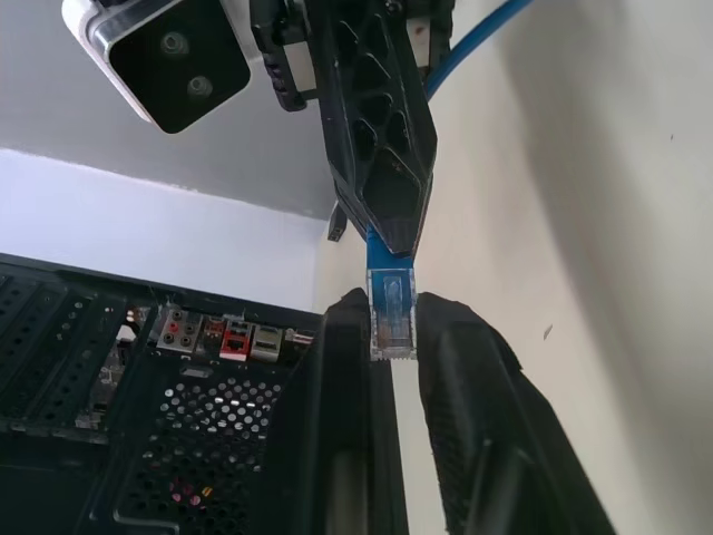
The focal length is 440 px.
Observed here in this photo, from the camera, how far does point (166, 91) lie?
0.472 feet

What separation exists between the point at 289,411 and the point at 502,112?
0.235 metres

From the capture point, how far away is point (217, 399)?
28.4cm

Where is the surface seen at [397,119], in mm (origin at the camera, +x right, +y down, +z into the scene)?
(10, -35, 104)

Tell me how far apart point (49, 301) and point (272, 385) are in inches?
6.11

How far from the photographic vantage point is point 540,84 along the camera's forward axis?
0.217m

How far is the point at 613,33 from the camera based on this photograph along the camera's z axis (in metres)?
0.173

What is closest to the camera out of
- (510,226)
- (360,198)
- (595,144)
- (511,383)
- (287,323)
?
(511,383)

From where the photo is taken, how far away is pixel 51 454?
0.232 meters

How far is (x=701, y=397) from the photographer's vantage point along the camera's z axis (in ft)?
0.375

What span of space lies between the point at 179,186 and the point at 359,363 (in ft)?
2.663

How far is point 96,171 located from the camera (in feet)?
2.520

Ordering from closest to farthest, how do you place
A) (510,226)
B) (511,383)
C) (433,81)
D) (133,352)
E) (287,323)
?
(511,383), (433,81), (510,226), (133,352), (287,323)

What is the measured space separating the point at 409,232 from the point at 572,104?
0.443ft

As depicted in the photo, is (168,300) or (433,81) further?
(168,300)

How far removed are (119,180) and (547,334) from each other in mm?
798

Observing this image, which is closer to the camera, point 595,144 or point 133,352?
point 595,144

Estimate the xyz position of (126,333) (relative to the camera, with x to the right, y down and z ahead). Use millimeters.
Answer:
(-154, 43, 292)

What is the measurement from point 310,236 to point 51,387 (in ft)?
1.987

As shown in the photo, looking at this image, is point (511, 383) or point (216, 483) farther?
point (216, 483)

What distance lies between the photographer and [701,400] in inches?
4.50

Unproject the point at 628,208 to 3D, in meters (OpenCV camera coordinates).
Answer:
(0.094, -0.021, 0.149)

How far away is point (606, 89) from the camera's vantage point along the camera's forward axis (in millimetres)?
171
